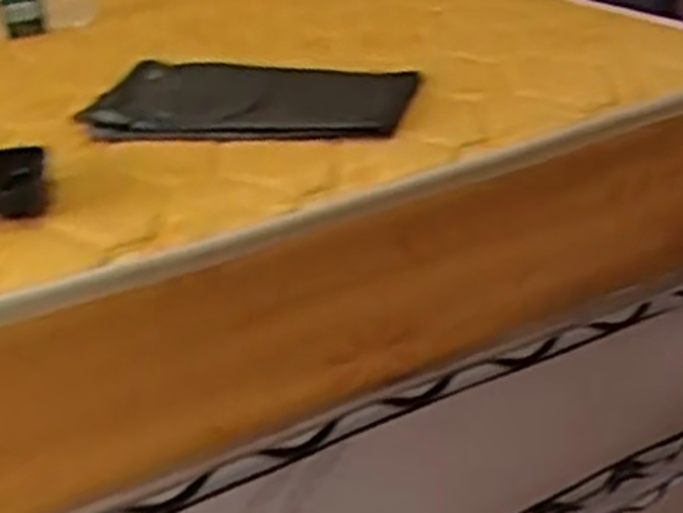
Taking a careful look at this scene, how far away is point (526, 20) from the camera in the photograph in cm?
115.4

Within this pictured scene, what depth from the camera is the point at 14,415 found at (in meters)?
0.693

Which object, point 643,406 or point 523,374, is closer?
point 523,374

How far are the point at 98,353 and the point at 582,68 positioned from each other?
0.593 m

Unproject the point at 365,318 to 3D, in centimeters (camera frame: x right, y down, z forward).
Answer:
(2.0, 5.2, 80.1)

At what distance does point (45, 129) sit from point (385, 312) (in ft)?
1.252

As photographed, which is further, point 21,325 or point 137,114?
point 137,114

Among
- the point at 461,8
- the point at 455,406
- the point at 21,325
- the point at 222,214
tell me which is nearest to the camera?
the point at 21,325

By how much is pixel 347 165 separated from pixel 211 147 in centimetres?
13.0

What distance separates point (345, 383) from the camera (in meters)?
0.820

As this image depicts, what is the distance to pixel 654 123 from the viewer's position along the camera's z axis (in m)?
0.904

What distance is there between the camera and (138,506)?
72.9cm

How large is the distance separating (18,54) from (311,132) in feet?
1.882

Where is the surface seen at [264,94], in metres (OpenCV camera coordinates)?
(-0.077, -0.161, 0.950)

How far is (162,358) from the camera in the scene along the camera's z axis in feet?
2.388

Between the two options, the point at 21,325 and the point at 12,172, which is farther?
the point at 12,172

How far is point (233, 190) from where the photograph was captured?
0.785m

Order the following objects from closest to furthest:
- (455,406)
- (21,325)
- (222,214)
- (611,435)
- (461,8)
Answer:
(21,325), (222,214), (455,406), (611,435), (461,8)

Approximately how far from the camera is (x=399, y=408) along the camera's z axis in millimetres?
824

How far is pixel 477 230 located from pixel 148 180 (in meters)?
0.284

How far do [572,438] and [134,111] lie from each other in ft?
1.761

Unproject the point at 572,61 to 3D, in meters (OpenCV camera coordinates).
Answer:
(0.243, -0.205, 0.999)

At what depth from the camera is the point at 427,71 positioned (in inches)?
40.12
